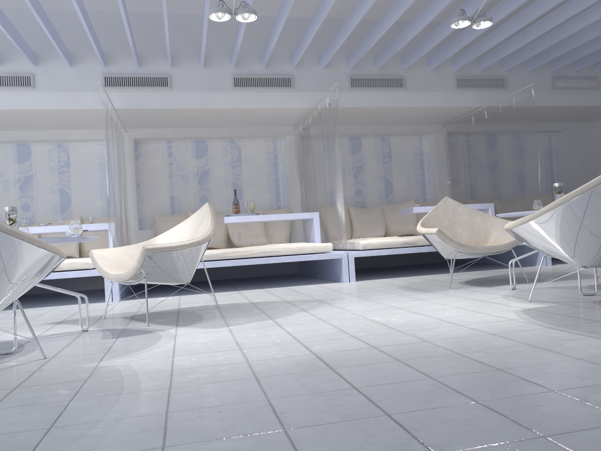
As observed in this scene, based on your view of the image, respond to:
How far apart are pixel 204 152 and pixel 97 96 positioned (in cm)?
172

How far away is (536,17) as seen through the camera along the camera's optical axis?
5.05 meters

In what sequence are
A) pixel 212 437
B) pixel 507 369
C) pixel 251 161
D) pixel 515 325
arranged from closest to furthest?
1. pixel 212 437
2. pixel 507 369
3. pixel 515 325
4. pixel 251 161

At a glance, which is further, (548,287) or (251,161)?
(251,161)

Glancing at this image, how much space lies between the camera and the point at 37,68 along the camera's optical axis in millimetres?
5515

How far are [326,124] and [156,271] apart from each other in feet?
10.1

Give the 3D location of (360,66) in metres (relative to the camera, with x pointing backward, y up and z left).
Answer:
(-6.30, 1.92, -0.72)

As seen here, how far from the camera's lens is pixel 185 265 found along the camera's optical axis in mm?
3223

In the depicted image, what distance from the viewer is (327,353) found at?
2014mm

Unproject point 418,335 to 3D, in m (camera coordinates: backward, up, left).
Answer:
(-2.25, -0.47, -0.51)

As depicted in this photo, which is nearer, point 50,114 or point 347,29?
point 347,29

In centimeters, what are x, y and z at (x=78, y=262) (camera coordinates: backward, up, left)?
(-457, -32, 195)

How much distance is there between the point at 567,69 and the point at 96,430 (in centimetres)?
741

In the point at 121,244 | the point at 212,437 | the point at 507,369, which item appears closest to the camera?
the point at 212,437

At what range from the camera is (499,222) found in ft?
14.8

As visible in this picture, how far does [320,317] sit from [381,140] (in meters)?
5.11

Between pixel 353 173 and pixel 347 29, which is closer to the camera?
pixel 347 29

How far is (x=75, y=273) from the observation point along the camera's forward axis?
4552 mm

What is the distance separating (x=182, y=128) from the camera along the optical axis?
268 inches

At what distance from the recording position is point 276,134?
7065 millimetres

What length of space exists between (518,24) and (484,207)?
2.10 m

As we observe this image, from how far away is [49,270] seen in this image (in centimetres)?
210

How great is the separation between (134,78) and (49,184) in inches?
75.4
